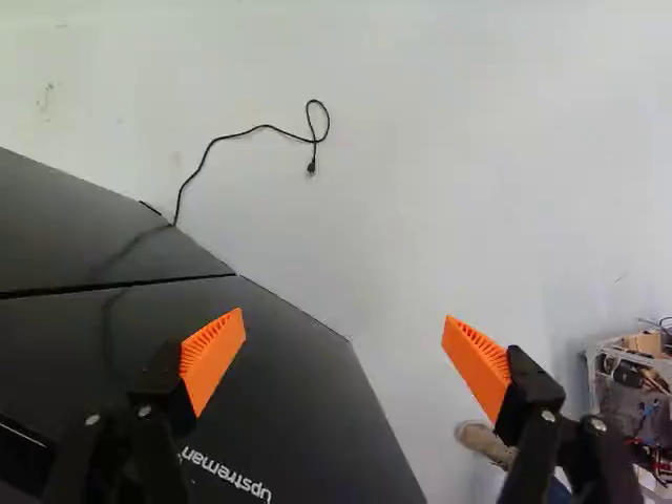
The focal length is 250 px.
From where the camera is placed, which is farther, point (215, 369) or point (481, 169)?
point (481, 169)

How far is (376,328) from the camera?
971mm

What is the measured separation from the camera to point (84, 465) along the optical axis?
0.261 ft

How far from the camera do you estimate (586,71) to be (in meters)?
1.100

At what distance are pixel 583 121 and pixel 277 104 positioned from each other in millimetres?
1339

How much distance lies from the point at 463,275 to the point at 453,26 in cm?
104.8

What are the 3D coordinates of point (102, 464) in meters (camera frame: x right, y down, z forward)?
(-0.093, 0.076, 0.092)

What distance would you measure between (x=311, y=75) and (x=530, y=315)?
4.335 ft

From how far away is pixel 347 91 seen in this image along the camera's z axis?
96.7 centimetres

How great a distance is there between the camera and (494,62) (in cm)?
104.6

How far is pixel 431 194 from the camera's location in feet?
3.308

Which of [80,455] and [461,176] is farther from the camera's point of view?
[461,176]

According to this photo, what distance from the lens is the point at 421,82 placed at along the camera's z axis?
100.7 cm

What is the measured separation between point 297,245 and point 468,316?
2.438ft

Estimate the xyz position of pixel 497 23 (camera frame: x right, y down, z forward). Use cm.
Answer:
(65.6, -105.2, 105.0)

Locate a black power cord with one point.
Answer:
(261, 127)

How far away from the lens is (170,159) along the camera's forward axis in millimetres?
880

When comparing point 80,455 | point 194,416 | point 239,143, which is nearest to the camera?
point 80,455
